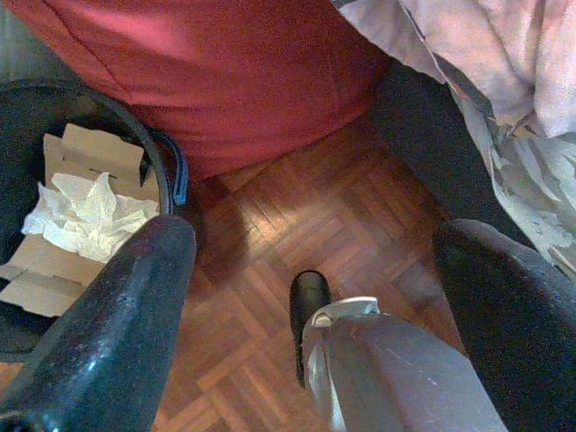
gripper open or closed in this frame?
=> It's open, with the fingers well apart.
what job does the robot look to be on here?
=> It's not clear from this one frame, though it may be tidying up around a bin with cardboard and crumpled paper in it.
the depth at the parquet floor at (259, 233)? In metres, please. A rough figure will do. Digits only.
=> 0.65
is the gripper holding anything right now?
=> No, there's nothing held between the two dark fingers.
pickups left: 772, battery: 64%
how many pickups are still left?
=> There are 772 pickups left.
